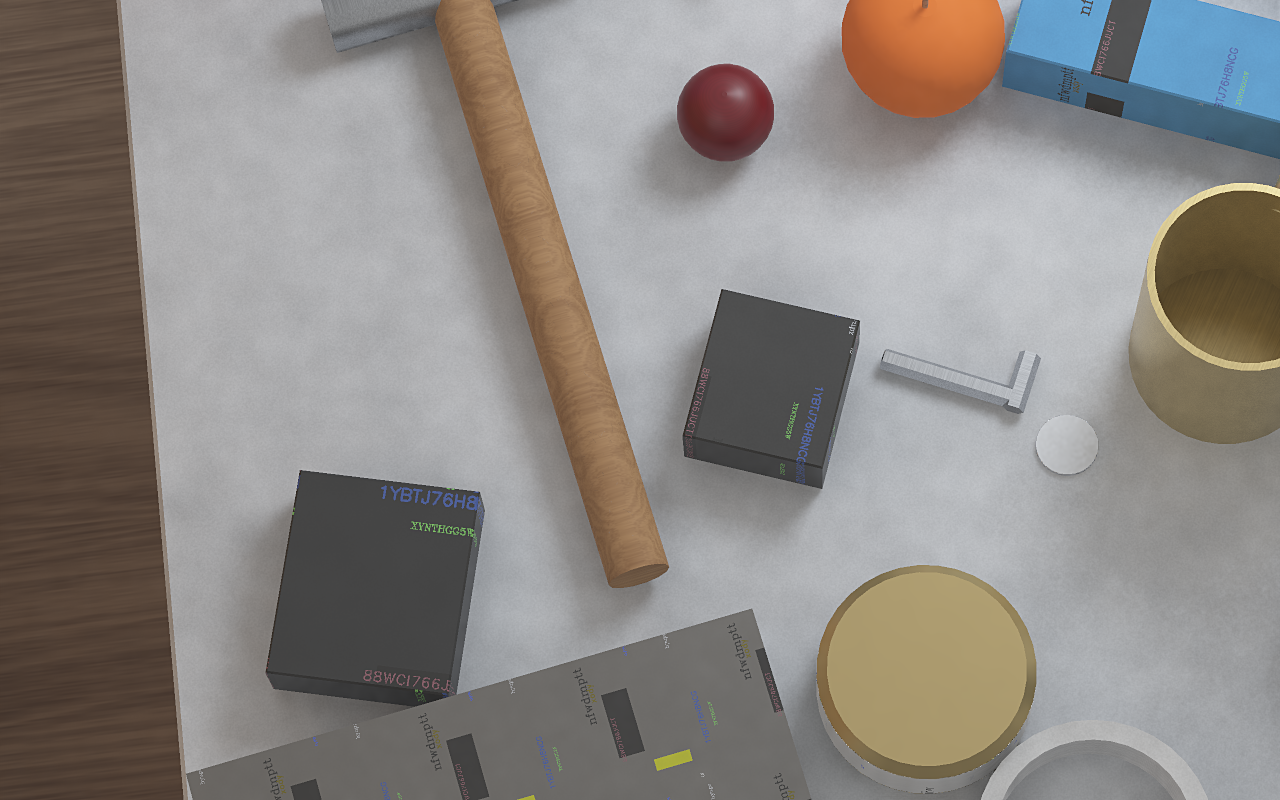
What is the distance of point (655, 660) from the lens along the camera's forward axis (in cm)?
158.0

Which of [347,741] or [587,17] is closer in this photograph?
[347,741]

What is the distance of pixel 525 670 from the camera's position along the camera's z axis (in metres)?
1.61

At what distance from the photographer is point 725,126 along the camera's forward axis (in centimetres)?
164.4

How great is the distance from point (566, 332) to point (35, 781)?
3.426 ft

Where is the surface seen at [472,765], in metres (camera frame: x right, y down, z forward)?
(-0.064, 0.141, 1.570)

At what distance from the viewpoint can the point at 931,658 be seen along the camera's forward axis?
5.163 ft

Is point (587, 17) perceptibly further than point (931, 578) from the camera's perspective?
Yes

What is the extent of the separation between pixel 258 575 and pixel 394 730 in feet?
0.32

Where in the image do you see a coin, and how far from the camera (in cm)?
(1067, 445), 163.2 cm

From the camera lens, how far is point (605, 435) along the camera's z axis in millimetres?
1617

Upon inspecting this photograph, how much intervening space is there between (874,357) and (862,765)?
174mm

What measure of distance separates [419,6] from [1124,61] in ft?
0.95

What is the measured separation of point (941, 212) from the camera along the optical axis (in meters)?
1.67

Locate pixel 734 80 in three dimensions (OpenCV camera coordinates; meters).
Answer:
(0.038, -0.129, 1.647)

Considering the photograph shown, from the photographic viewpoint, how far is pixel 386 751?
157.3cm

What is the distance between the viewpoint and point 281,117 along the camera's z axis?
5.548ft
